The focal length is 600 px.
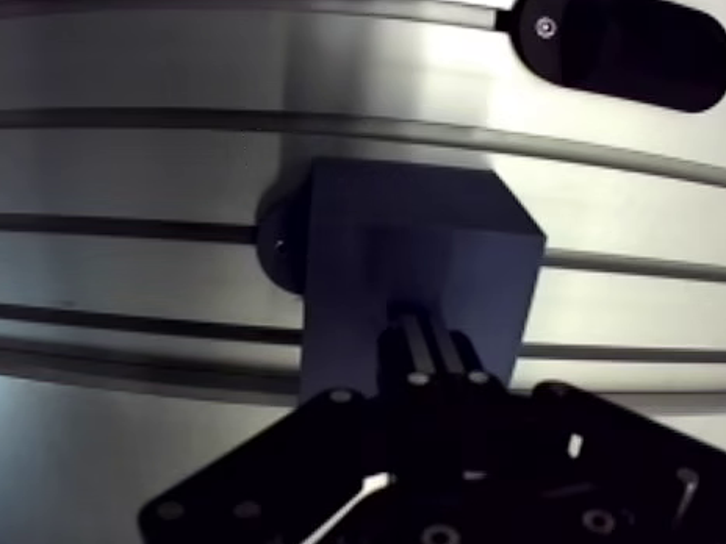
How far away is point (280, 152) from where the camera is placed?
238 millimetres

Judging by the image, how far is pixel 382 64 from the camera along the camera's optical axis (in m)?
0.224

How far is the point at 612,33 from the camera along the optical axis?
18.5 centimetres

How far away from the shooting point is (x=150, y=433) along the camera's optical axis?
11.31 inches

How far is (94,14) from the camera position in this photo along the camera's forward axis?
0.207 metres

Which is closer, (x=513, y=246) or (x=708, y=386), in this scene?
(x=513, y=246)

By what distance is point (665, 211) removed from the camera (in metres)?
0.255

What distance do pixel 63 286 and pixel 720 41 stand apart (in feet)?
1.032

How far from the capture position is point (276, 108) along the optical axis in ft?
0.753

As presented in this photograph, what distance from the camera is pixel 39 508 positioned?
0.315 metres

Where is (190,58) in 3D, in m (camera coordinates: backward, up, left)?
(-0.218, 0.084, 0.067)

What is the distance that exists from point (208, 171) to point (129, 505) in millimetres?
206

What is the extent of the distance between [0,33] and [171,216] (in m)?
0.113

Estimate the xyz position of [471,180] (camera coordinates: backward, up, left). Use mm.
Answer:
(-228, 35, -42)

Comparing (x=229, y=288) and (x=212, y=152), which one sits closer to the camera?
(x=212, y=152)

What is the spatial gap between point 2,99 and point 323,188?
150mm

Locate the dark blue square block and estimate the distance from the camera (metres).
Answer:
(413, 246), 0.184 metres

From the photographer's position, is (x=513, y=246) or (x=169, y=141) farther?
(x=169, y=141)

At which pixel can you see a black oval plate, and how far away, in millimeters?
[623, 44], 187 millimeters

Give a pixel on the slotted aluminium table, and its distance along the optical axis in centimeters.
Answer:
[46,168], 23.4 centimeters
